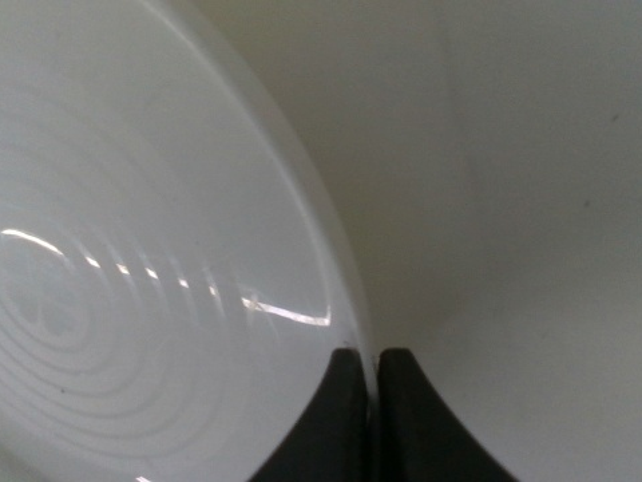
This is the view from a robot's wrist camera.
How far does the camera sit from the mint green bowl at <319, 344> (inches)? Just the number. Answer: No mint green bowl visible.
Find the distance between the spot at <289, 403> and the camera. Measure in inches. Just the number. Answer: 5.5
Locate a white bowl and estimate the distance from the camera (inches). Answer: <84, 255>, 5.6 inches
